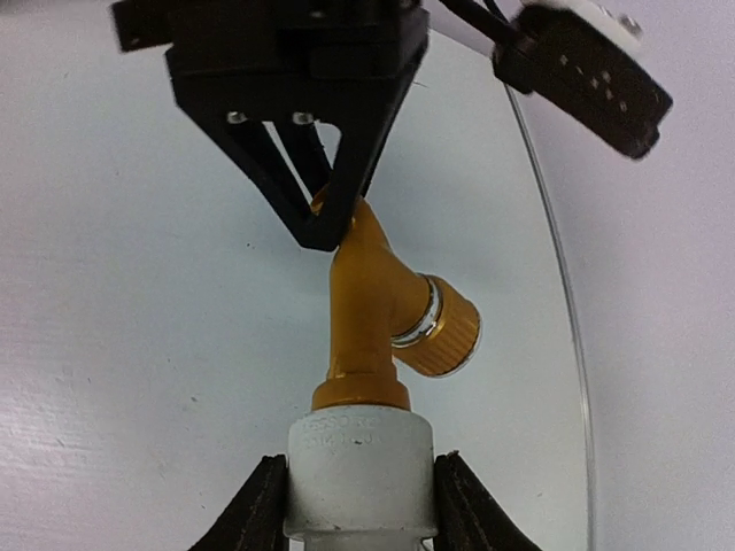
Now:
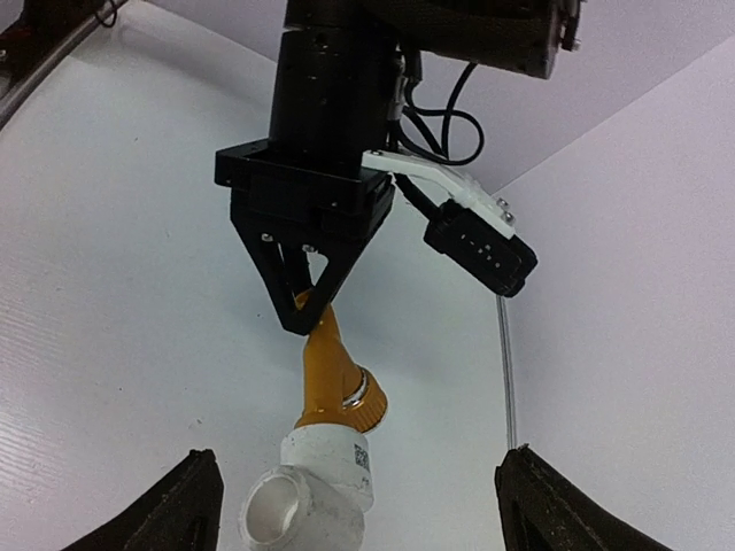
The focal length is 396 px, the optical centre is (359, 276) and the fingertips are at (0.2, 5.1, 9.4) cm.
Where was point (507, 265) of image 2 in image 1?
[638, 105]
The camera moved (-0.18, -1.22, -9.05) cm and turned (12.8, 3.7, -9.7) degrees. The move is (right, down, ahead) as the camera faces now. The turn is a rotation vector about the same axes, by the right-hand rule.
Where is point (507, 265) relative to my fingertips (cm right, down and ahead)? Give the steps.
In image 1: (638, 105)
Lens distortion: too large to triangulate
Depth by eye ≈ 17.1 cm
Right of the camera ≈ 6.7 cm
Down from the camera ≈ -0.5 cm
Offset = (right, down, depth) − fingertips = (6.7, -0.5, 17.1) − (0.2, 5.1, 9.4) = (6.5, -5.6, 7.7) cm
Would the fingertips close on that exact spot? no
